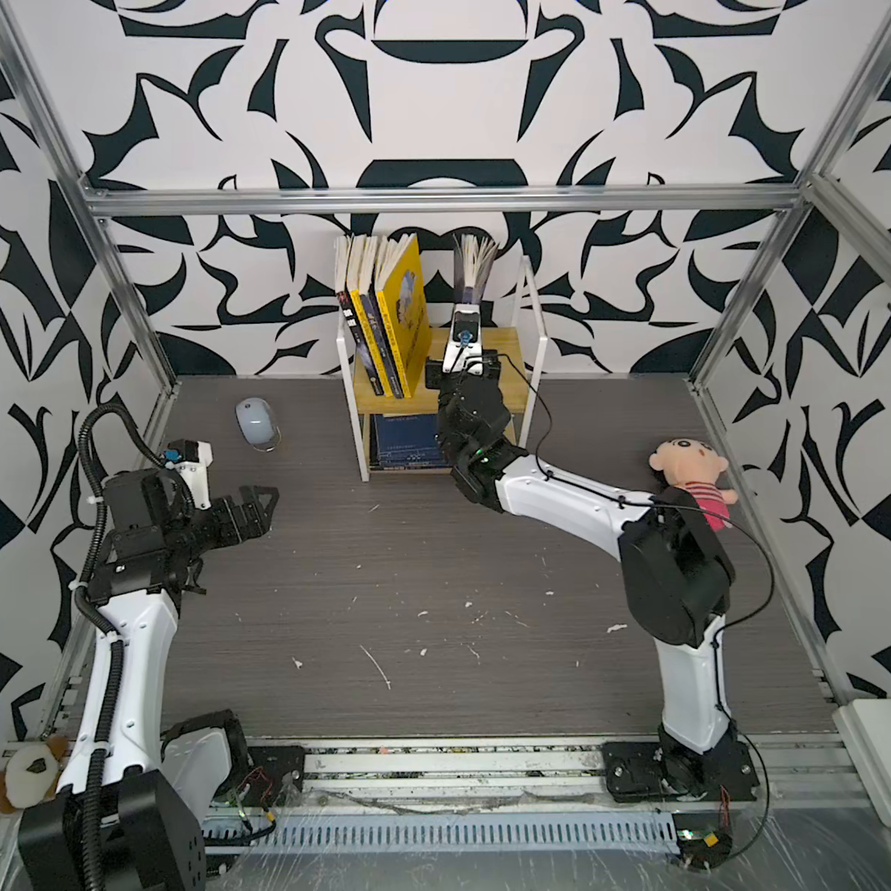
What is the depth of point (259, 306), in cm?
114.6
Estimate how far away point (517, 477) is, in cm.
66.2
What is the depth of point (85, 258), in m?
1.010
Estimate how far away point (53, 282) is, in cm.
90.1
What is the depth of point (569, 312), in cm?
117.5
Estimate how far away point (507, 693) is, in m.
0.833
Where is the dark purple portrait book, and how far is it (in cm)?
(369, 297), 77.4 cm
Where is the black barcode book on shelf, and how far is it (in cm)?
(347, 302), 78.2 cm
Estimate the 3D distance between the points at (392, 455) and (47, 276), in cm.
62.2
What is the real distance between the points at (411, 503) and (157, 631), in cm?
56.8
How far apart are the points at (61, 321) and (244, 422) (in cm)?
33.5
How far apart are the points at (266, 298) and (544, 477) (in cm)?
74.2
